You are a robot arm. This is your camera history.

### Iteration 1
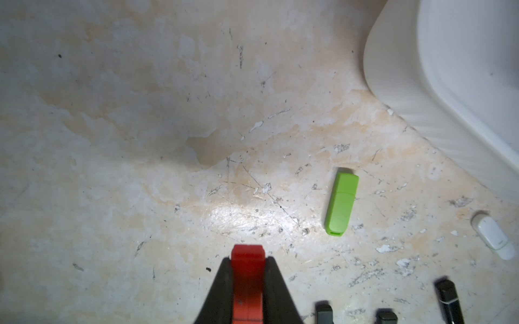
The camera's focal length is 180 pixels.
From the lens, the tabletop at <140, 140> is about 6 inches away.
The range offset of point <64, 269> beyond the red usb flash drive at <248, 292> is 4 inches.
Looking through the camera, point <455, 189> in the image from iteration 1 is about 7 inches away.
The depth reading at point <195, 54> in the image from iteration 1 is 6 inches.

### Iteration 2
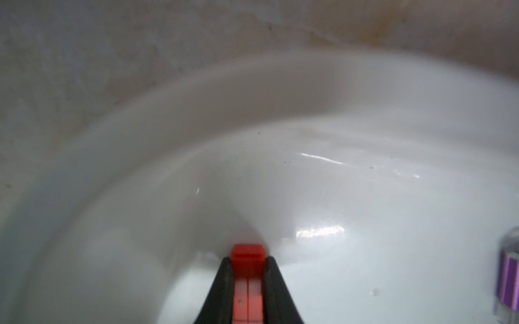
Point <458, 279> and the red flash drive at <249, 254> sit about 4 inches from each other.
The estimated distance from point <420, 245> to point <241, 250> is 3 inches.
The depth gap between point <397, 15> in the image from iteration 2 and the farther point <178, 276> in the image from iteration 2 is 1 inch.

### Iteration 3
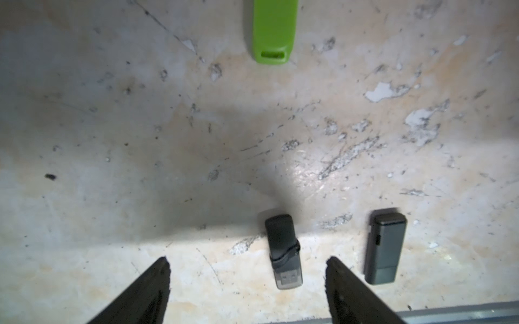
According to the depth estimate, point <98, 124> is 4 inches from the camera.
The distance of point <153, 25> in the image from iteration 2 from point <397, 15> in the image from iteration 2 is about 4 inches.
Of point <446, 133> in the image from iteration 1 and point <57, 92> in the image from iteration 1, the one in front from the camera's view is point <446, 133> in the image from iteration 1.
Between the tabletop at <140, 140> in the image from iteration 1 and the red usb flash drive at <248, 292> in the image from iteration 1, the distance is 6 inches.
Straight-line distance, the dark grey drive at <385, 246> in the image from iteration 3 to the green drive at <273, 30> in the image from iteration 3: 5 inches.
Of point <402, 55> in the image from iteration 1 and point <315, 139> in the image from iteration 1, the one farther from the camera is point <315, 139> in the image from iteration 1.
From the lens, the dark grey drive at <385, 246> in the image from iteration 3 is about 5 inches away.
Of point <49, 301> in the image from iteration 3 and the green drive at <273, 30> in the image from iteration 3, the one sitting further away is point <49, 301> in the image from iteration 3.
